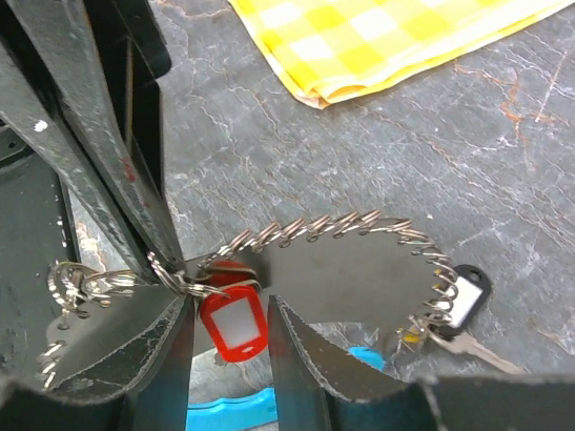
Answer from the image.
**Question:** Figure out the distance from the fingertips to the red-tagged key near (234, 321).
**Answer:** 0.6 centimeters, roughly.

